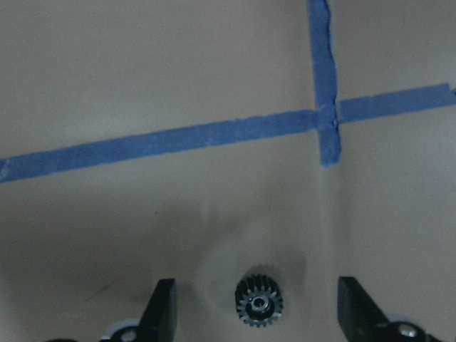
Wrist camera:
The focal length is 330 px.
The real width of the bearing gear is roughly 23 mm.
